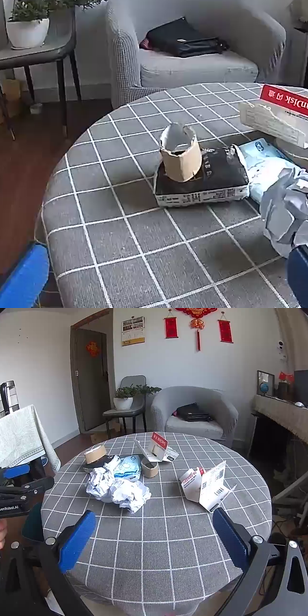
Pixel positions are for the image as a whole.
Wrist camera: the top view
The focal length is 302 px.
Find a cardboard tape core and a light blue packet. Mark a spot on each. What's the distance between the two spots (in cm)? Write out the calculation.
Cardboard tape core: pixel (180, 157), depth: about 21.3 cm
Light blue packet: pixel (261, 165), depth: about 25.4 cm
Difference in the image plane: about 7.3 cm
Depth difference = 25.4 - 21.3 = 4.1 cm
Total distance = sqrt(difference in the image plane^2 + depth difference^2) = sqrt(7.3^2 + 4.1^2) = 8.4 cm
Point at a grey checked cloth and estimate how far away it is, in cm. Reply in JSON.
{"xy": [192, 307], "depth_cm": 16.4}
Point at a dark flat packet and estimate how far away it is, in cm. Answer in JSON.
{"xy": [202, 182], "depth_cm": 22.4}
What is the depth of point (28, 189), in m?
1.082
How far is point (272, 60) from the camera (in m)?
1.121
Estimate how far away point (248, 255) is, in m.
0.196
